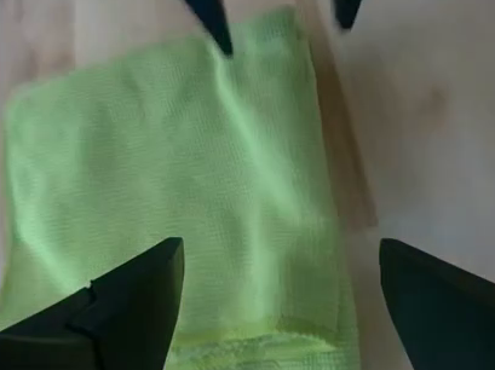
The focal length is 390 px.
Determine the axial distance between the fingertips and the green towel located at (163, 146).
about 6.5 centimetres
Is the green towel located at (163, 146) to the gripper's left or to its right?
left
